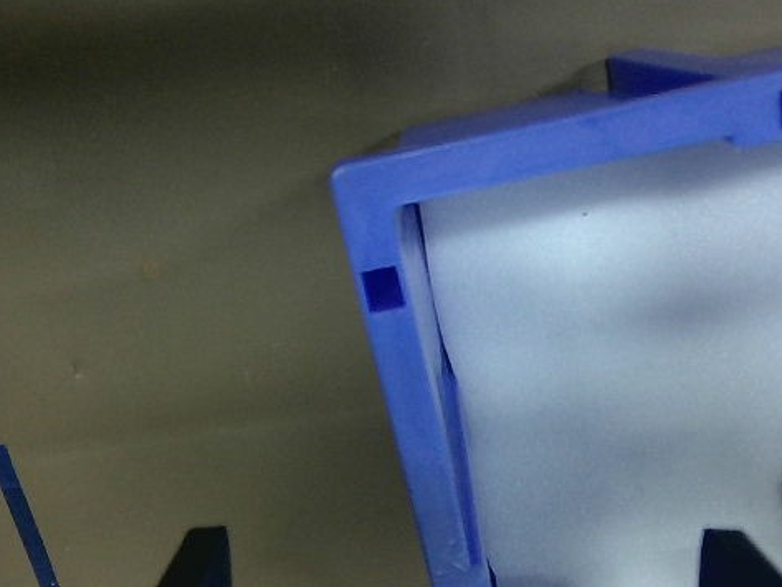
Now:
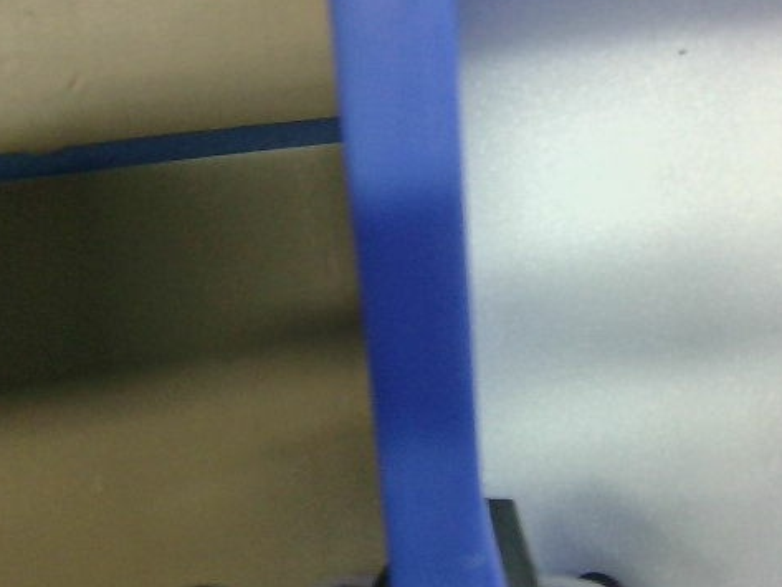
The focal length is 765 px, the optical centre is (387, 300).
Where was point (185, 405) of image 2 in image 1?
[736, 3]
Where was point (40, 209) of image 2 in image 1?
out of view
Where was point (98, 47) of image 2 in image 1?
out of view
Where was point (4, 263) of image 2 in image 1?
out of view
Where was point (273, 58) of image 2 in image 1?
out of view
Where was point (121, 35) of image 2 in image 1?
out of view
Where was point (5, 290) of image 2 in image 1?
out of view
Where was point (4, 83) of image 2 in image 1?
out of view
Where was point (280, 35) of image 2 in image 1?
out of view
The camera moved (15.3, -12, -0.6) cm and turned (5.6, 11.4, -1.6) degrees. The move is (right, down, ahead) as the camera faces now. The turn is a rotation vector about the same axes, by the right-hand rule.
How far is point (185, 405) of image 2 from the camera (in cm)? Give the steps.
Match in image 1: (736, 3)
Lens distortion: small
Without the rotation = (736, 3) rotated by (-5.6, -11.4, 1.6) degrees = (564, 109)
Shift in x = 564 - 185 = 379 px
Pixels from centre = 564 - 387 = 177 px
Depth = (focal length * move right - pixels from centre * move ahead) / shift = (765 * 15.3 - 177 * (-0.6)) / 379 = (11704.5 - (-106.2)) / 379 = 11810.7 / 379 = 31.2 cm
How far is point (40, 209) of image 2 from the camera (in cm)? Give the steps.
Match in image 1: out of view, so can't triangulate
Depth by eye ~ 28.5 cm
